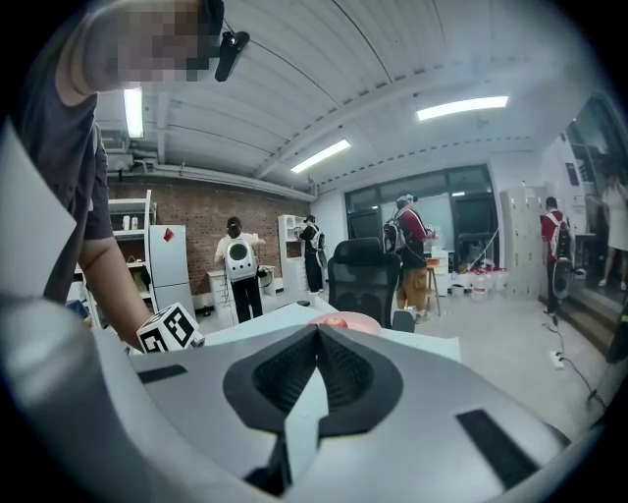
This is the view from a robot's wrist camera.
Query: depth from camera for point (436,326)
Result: The depth of point (436,326) is 143.6 centimeters.
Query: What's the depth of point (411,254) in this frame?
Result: Point (411,254) has a depth from the camera of 144.4 centimeters.
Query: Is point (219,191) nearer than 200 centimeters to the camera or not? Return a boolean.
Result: False
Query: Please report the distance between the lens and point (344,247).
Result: Point (344,247) sits 102.9 centimeters from the camera.
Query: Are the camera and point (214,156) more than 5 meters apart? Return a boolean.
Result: False
